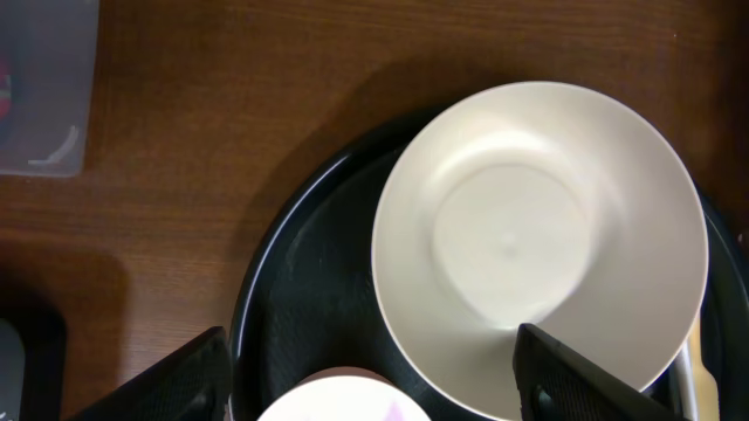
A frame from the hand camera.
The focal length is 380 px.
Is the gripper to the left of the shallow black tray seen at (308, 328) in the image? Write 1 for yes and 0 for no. 0
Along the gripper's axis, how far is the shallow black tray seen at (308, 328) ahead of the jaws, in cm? 13.0 cm
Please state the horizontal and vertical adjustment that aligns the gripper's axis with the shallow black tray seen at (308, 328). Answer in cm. left: 4.6 cm / down: 11.6 cm
